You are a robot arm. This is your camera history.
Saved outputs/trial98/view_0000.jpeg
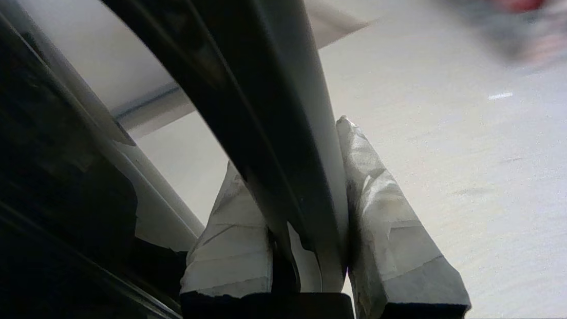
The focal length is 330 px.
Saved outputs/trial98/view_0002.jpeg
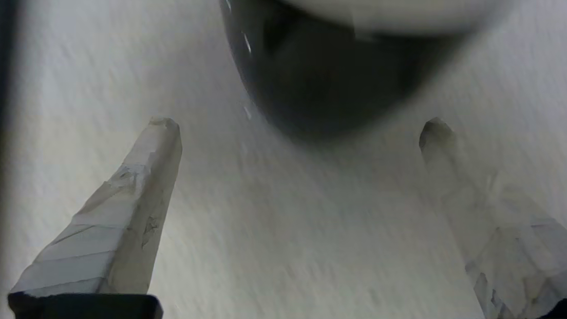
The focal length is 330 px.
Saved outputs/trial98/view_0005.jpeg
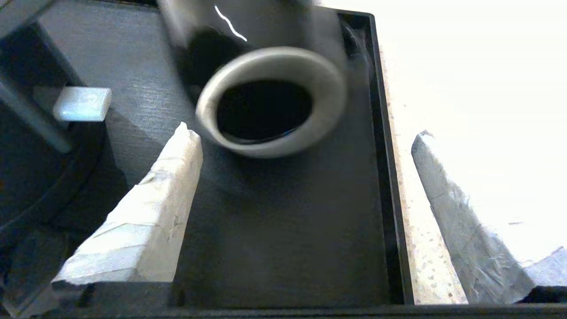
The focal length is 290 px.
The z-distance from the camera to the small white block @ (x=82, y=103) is 5.2 inches.
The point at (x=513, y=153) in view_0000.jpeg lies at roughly 18.6 inches from the camera.
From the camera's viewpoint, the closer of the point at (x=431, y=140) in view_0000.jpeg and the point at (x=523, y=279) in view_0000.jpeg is the point at (x=523, y=279) in view_0000.jpeg.
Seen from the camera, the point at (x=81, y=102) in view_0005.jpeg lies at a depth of 5.2 inches.
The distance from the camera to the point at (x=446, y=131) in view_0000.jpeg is 19.7 inches.
